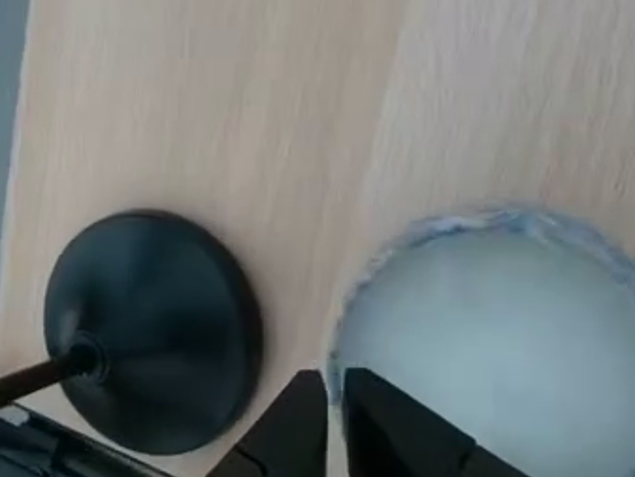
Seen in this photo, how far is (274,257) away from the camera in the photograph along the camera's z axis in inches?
6.21

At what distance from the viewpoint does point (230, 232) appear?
0.528 ft

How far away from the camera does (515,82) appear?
0.138 metres

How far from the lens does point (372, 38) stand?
0.479ft

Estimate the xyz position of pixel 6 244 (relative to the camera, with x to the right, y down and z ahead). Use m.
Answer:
(-0.098, 0.002, 0.184)

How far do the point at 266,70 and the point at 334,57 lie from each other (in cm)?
1.8

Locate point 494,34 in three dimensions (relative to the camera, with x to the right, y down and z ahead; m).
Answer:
(0.038, -0.044, 0.138)

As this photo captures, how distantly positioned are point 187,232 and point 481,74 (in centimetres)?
8.0

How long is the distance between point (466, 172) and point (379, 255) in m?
0.027

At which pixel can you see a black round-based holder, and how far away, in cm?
[155,332], 15.2 cm

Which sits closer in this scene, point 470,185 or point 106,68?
point 470,185

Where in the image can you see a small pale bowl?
[502, 362]

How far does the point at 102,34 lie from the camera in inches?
6.61

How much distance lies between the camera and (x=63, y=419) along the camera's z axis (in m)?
0.184

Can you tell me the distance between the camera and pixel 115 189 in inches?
6.72

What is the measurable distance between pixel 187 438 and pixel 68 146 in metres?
0.090

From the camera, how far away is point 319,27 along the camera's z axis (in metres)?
0.150

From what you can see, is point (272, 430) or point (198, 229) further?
point (198, 229)

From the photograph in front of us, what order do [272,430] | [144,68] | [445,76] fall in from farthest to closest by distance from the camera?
[144,68] > [445,76] > [272,430]
